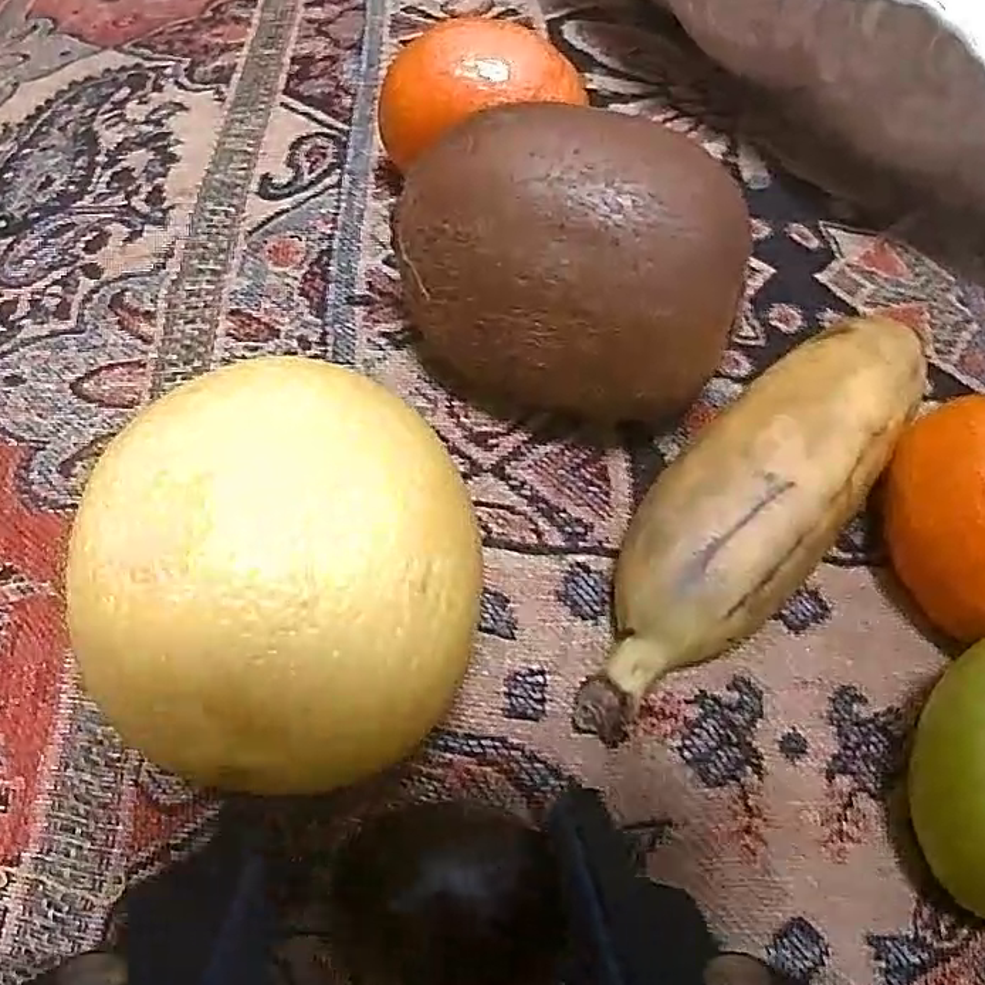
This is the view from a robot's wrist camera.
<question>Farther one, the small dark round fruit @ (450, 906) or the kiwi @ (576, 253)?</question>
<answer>the kiwi</answer>
